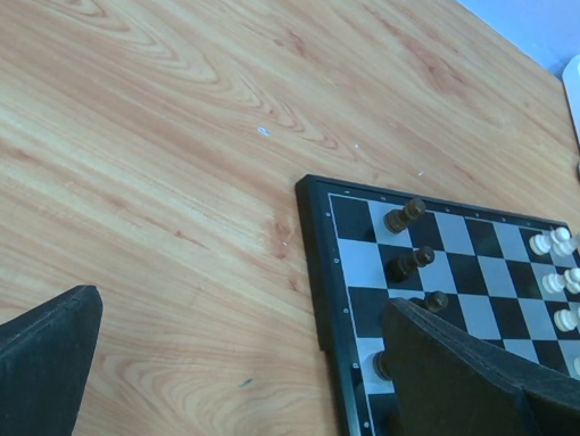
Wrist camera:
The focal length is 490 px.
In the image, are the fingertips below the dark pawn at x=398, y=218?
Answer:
Yes.
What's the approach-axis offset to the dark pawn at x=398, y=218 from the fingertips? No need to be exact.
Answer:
14 centimeters.
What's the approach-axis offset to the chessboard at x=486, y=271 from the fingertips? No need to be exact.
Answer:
14 centimeters.
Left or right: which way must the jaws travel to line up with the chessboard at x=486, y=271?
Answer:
Right.
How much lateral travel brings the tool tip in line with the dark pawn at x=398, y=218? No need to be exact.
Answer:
10 centimeters to the right.
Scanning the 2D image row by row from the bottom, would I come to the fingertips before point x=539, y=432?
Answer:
No.
